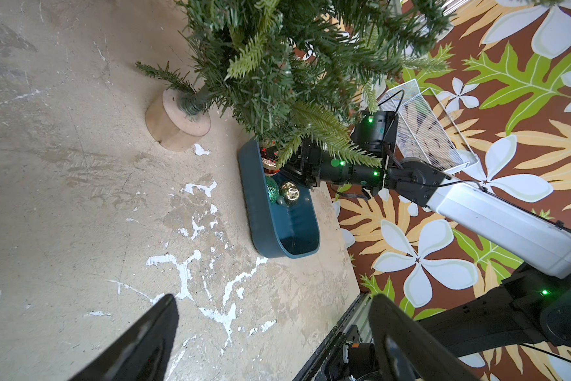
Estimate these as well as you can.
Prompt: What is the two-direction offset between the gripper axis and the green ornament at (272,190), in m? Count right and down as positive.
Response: -0.005, 0.102

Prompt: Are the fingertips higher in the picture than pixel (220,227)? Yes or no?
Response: no

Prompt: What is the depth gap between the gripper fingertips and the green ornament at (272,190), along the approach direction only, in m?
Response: 0.291

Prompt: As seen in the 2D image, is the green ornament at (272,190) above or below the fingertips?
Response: above

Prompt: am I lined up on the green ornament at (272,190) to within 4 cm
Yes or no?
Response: no

